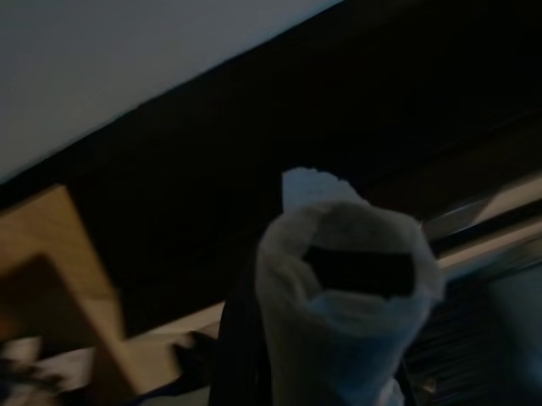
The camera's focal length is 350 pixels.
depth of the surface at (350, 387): 3 inches
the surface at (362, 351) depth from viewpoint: 3 inches
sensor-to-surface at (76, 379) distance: 28 inches
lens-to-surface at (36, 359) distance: 28 inches
